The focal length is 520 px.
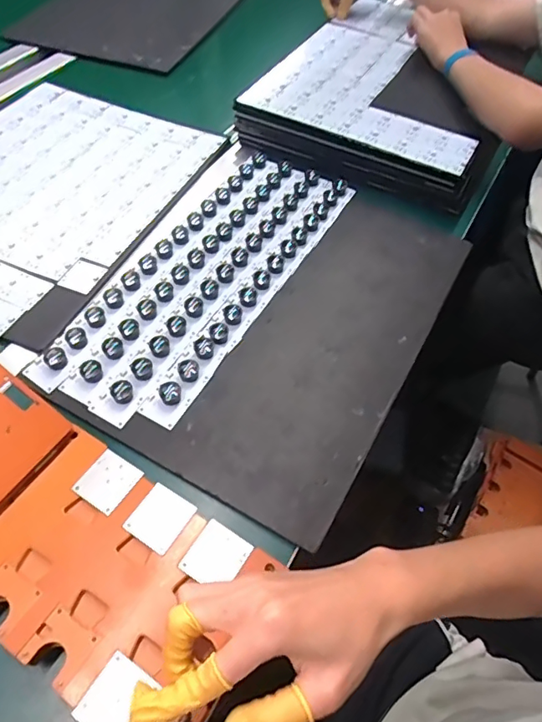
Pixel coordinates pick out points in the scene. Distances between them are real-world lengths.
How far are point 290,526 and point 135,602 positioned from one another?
0.147 meters

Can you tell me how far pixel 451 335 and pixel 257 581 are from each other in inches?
32.01

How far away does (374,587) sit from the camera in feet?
1.071

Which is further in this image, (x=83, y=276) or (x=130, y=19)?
(x=130, y=19)

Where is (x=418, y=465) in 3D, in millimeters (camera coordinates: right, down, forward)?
(307, 218, 1071)

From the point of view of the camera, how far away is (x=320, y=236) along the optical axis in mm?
695

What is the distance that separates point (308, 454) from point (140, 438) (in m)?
0.169

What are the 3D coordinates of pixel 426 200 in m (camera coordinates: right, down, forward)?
(0.225, -0.234, 0.747)

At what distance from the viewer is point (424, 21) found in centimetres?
83.3

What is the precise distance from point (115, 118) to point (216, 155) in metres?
0.194

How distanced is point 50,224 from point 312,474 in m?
0.488

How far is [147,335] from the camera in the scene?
0.593 metres

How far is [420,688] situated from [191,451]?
32.7cm

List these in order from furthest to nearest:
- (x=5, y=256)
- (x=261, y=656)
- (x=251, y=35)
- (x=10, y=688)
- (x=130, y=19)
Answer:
(x=251, y=35) > (x=130, y=19) > (x=5, y=256) > (x=10, y=688) > (x=261, y=656)

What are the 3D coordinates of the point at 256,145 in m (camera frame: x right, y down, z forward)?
(-0.023, -0.339, 0.811)

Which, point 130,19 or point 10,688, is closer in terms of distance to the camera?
point 10,688

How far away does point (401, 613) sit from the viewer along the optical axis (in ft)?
1.067

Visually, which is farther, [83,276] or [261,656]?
[83,276]

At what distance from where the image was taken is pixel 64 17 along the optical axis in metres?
1.050

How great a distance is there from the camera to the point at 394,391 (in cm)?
55.9

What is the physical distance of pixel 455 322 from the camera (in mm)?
997

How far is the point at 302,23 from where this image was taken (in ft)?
4.748

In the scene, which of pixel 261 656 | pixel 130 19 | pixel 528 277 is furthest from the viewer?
pixel 130 19
